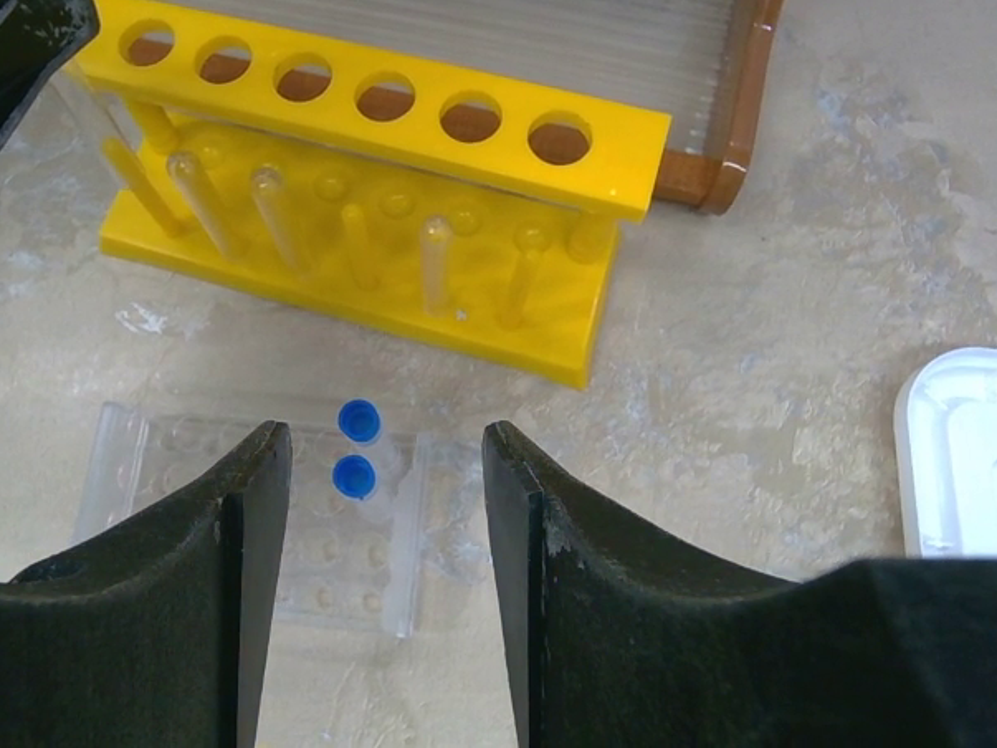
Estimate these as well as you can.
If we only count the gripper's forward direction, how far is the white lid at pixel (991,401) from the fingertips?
8.4 cm
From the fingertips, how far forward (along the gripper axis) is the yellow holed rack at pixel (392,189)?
18.6 cm
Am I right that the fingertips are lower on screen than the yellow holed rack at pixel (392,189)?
yes
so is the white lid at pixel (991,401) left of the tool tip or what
no
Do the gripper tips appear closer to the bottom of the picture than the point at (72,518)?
no
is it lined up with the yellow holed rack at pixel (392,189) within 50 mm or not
no
